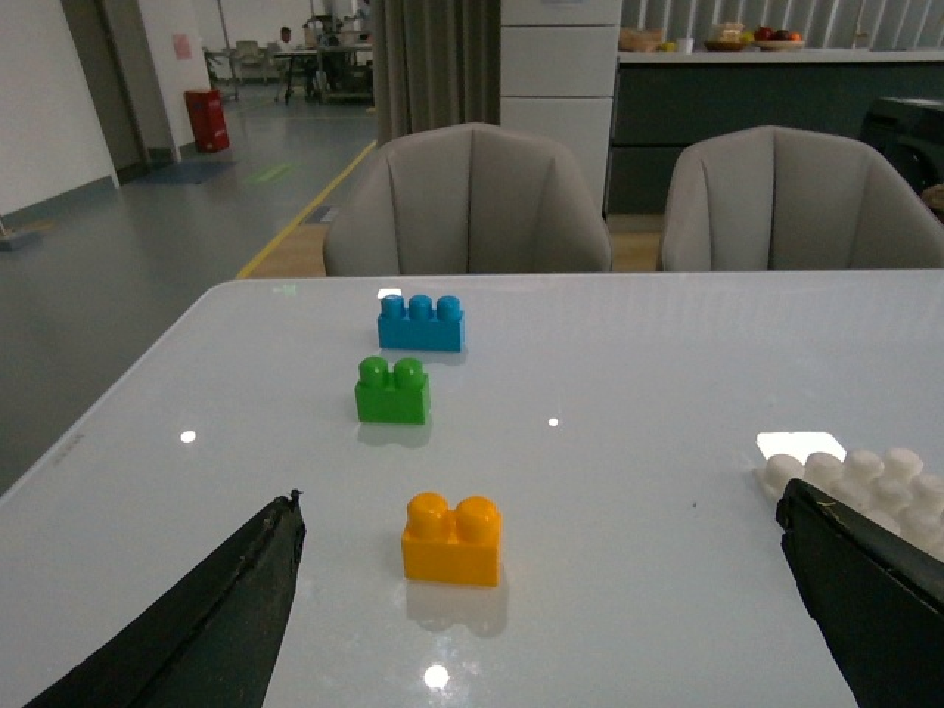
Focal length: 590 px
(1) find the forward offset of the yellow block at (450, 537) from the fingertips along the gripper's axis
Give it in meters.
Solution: 0.195 m
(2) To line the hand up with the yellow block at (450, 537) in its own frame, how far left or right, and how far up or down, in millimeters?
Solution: left 22 mm and down 218 mm
